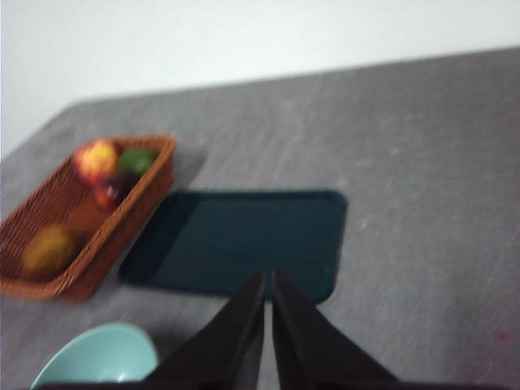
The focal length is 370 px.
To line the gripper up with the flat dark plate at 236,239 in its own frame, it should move 3.7 centimeters to the left and 14.4 centimeters down.
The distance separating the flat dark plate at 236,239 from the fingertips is 33.2 centimeters.
